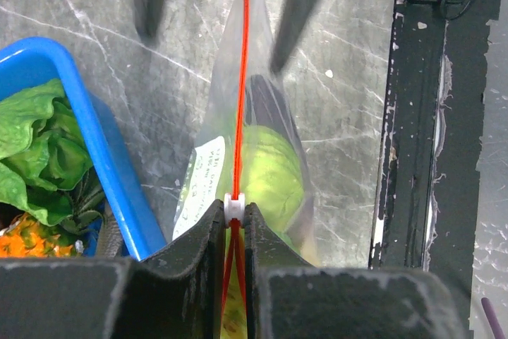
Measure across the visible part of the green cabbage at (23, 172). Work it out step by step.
Actual span ≈ 12.0 cm
Edge pixels: (2, 100), (37, 219)
Span in the image = sqrt((37 - 2)^2 + (219 - 100)^2) = 124 px
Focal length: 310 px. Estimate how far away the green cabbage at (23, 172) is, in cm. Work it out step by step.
Depth = focal length * actual span / span in the image = 310 * 12.0 / 124 = 30.0 cm
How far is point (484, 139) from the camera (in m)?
0.364
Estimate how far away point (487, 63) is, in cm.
36.8
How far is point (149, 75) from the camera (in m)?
0.418
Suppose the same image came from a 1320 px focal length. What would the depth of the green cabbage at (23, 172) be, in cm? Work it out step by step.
Depth = focal length * actual span / span in the image = 1320 * 12.0 / 124 = 127.7 cm
